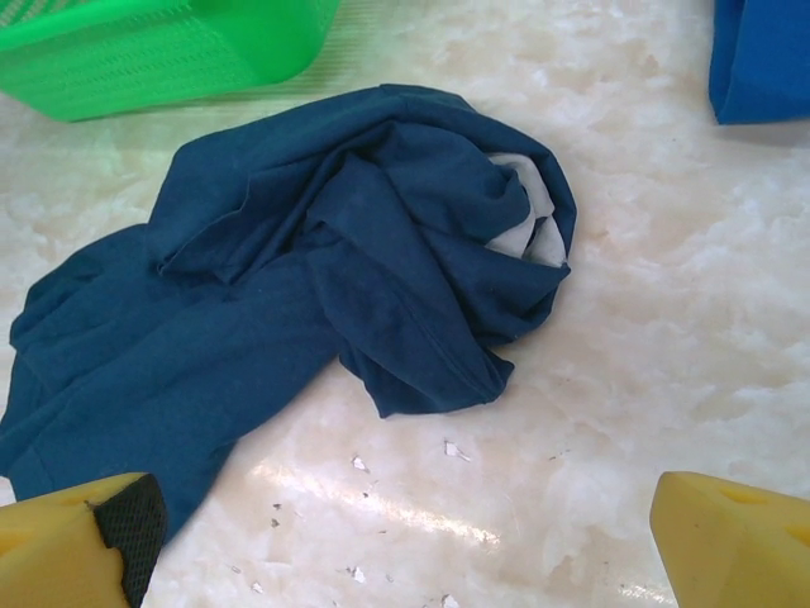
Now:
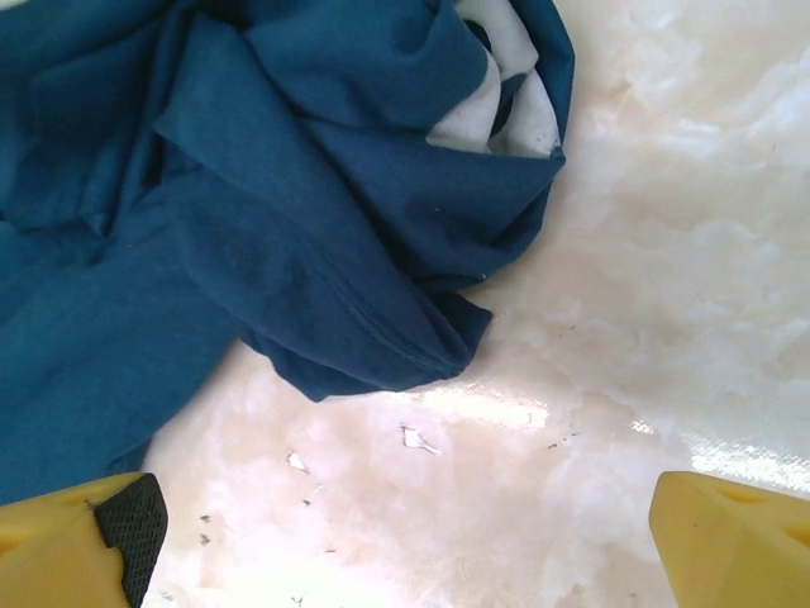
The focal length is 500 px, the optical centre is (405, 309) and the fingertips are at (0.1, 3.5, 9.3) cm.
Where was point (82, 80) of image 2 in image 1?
[273, 181]
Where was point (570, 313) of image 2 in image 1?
[566, 370]
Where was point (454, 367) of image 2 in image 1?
[493, 393]
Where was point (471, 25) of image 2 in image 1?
[522, 187]
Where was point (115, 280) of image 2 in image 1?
[250, 312]
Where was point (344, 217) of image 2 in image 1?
[439, 285]
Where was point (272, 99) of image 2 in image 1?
[401, 210]
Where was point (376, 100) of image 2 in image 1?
[460, 220]
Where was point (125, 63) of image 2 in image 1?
[301, 174]
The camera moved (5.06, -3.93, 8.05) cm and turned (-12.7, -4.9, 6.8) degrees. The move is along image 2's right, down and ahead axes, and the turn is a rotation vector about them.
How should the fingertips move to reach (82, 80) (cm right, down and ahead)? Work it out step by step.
Match in image 1: (273, 181)
Lens distortion: small
Without the rotation = (273, 181) rotated by (12.7, 4.9, -6.8) degrees = (287, 74)
Shift in x = 287 - 82 = 205 px
Pixels from centre = 287 - 405 = -118 px
Depth = (focal length · move right - pixels from centre · move ahead) / shift = (500 · 5.06 - (-118) · 8.05) / 205 = (2530 - (-949.9)) / 205 = 3479.9 / 205 = 17.0 cm
Right of the camera ≈ -11.2 cm
Down from the camera ≈ -7.9 cm
From the fingertips = (right, down, depth) - fingertips = (-11.2, -7.9, 17.0) - (0.1, 3.5, 9.3) = (-11.3, -11.4, 7.7) cm
Between the fingers? no
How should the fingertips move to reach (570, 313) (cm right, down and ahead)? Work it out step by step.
Match in image 1: (566, 370)
Lens distortion: small
Without the rotation = (566, 370) rotated by (12.7, 4.9, -6.8) degrees = (615, 236)
Shift in y = 236 - 313 = -77 px
Pixels from centre = 236 - 309 = -73 px
Depth = (focal length · move down - pixels from centre · move ahead) / shift = (500 · (-3.93) - (-73) · 8.05) / (-77) = (-1965 - (-587.65)) / (-77) = -1377.35 / (-77) = 17.9 cm
Right of the camera = (x - centre x) · depth / focal length = (570 - 405) · 17.9 / 500 = 5.9 cm
Down from the camera = (y - centre y) · depth / focal length = (313 - 309) · 17.9 / 500 = 0.1 cm
From the fingertips = (right, down, depth) - fingertips = (5.9, 0.1, 17.9) - (0.1, 3.5, 9.3) = (5.8, -3.4, 8.6) cm
Between the fingers? no
